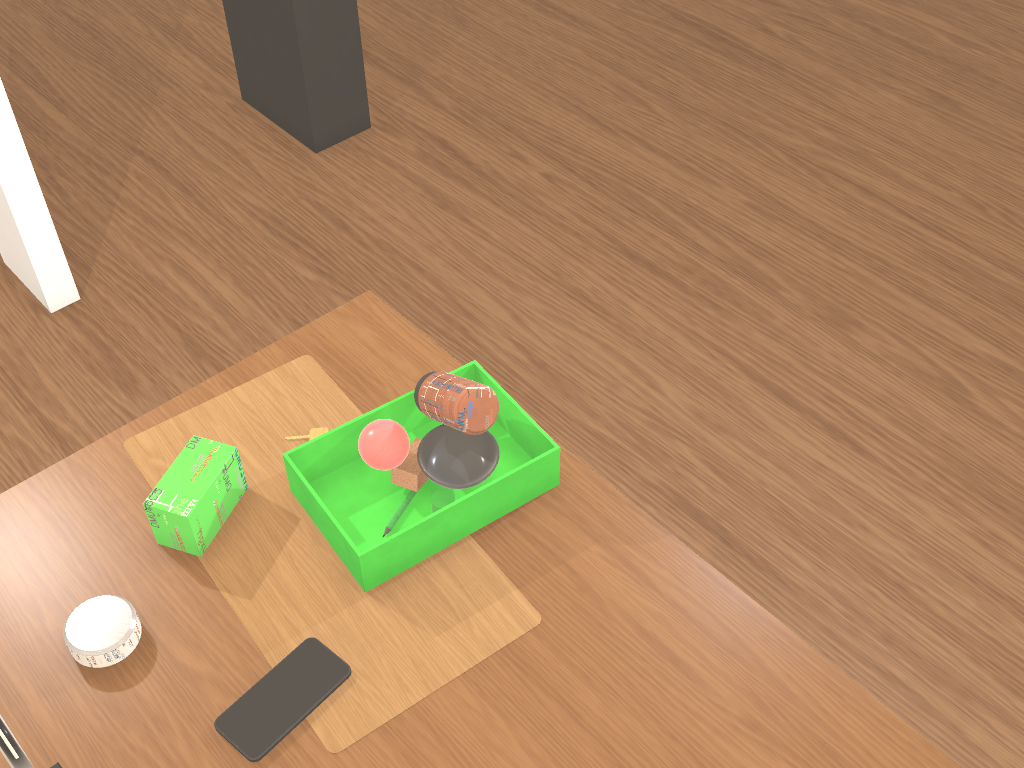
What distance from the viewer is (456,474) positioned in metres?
1.56

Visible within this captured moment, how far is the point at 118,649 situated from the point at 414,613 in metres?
0.35

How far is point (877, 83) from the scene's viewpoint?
349.0 centimetres

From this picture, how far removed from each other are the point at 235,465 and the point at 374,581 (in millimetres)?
246

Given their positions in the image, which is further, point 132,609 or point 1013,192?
point 1013,192

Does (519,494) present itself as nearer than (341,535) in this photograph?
No

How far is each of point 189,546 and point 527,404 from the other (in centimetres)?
119.0

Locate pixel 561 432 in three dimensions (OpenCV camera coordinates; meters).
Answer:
(0.106, 0.104, 2.531)

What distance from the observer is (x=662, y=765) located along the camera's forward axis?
1304mm

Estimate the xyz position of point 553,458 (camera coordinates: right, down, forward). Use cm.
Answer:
(5.4, 9.7, 153.8)

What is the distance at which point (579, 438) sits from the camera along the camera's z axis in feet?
8.26

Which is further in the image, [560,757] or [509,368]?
[509,368]

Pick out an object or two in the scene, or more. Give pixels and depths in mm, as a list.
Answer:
- box (196, 495): 1472 mm
- ball (383, 444): 1505 mm

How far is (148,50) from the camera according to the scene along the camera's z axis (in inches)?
144.53

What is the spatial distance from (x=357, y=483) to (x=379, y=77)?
2.23 m

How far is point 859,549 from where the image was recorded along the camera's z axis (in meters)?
2.31

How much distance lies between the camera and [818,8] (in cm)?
380.9

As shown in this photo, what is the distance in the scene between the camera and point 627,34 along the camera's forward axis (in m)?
3.71
